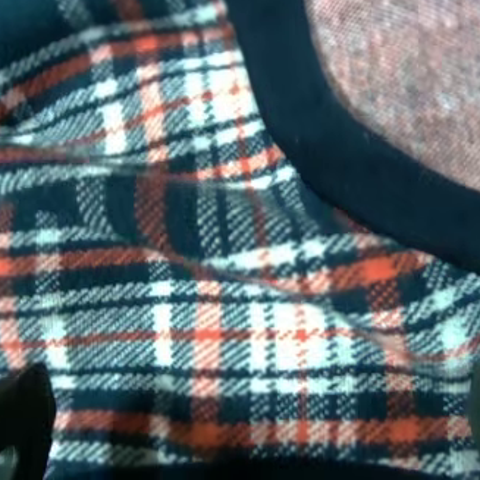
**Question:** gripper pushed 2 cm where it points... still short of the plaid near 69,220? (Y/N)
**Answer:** Y.

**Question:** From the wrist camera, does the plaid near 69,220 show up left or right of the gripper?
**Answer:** The answer is left.

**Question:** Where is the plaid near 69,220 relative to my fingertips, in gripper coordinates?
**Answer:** Move the gripper 4.9 cm to the left, 2.2 cm up and 3.1 cm forward.

